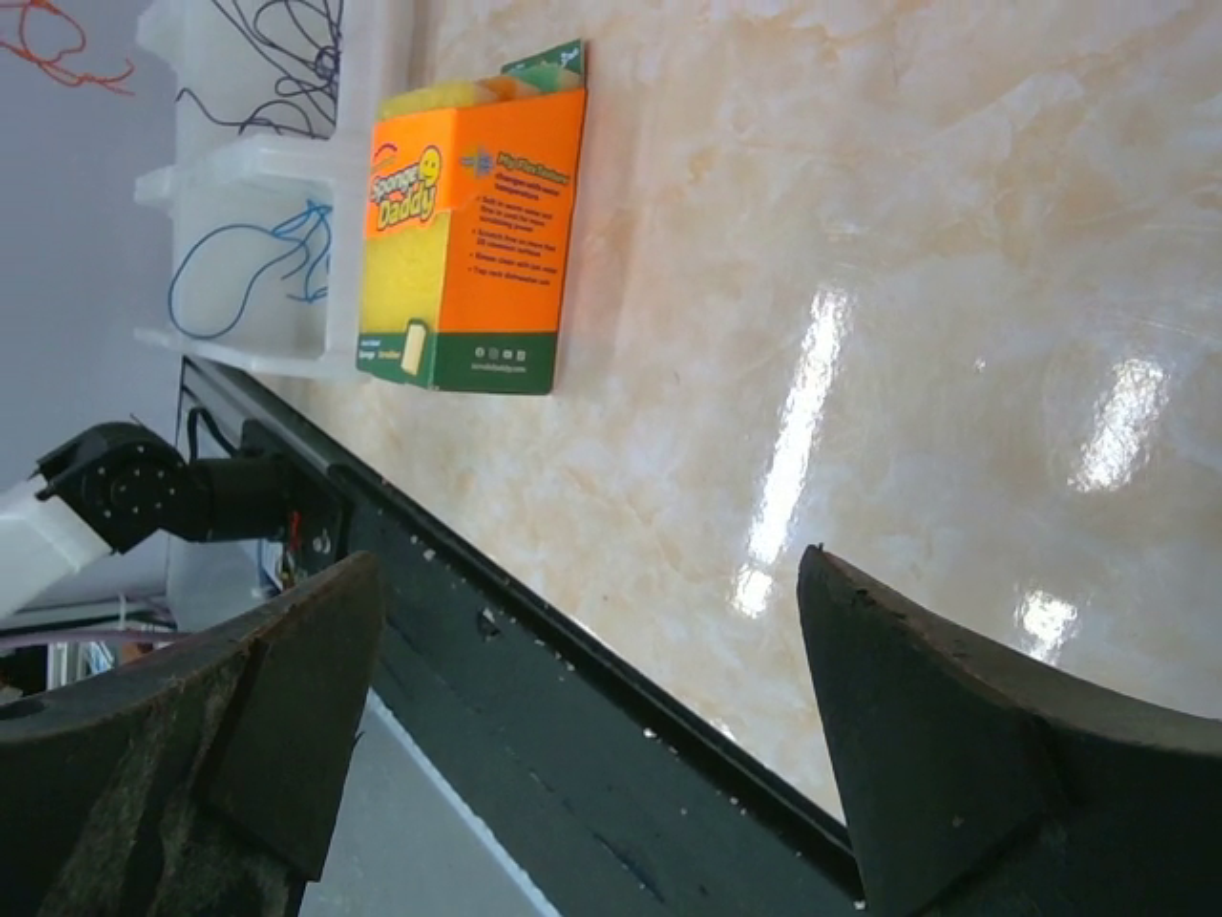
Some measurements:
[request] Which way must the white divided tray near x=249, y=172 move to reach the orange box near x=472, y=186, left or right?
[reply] Right.
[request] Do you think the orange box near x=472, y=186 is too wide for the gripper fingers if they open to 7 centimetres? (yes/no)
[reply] Yes.
